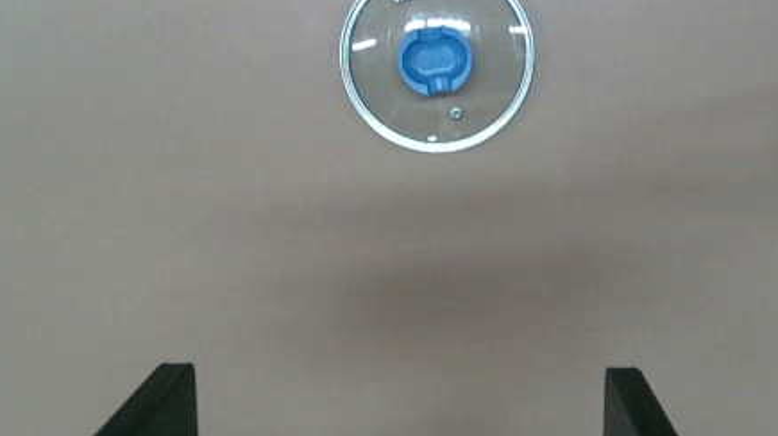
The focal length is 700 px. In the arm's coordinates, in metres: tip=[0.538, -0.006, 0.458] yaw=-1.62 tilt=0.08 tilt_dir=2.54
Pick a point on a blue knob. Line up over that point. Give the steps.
Blue knob: at (435, 58)
Where the gripper would land: (457, 106)
Gap right in the image ≈ -0.017 m
Gap up in the image ≈ 0.047 m
Image right, in the arm's axes = (cos(yaw), sin(yaw)) = (cos(-1.62), sin(-1.62)) = (-0.049, -0.999)
Image up, in the arm's axes = (-sin(yaw), cos(yaw)) = (0.999, -0.049)
Move = gap right * image right + gap up * image up = -0.017 * (-0.049, -0.999) + 0.047 * (0.999, -0.049) = (0.048, 0.015) m
New position = tip + move = (0.538, -0.006) + (0.048, 0.015) = (0.586, 0.009) m
Length of the move = sqrt(0.048^2 + 0.015^2) = 0.050 m
Lined up to begin with (within 0.02 m)? 0.050 >= 0.02, so no
